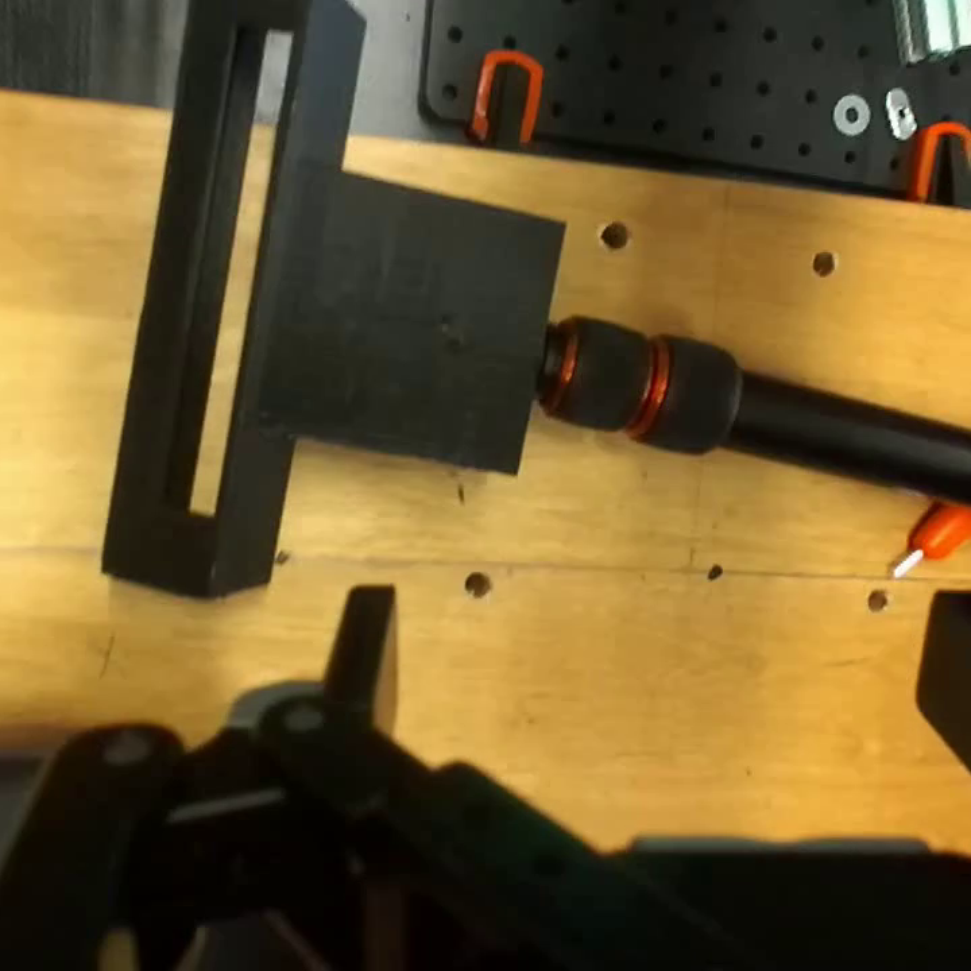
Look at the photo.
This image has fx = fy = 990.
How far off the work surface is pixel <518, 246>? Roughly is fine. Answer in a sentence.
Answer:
Its height is 4 centimetres.
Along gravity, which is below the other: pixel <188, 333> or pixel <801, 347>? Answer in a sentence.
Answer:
It's pixel <801, 347>.
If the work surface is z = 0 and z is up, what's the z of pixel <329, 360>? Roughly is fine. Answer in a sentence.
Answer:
It's 4 centimetres up.
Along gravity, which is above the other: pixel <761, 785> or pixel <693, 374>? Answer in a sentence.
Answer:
Pixel <693, 374> is higher.
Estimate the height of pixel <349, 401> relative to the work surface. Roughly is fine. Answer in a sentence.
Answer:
Its height is 4 centimetres.
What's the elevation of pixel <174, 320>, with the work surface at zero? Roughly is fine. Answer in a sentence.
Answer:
Its height is 3 centimetres.
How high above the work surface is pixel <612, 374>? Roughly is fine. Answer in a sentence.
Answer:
Its height is 5 centimetres.
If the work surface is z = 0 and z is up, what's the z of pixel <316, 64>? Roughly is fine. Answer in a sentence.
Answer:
Its height is 4 centimetres.
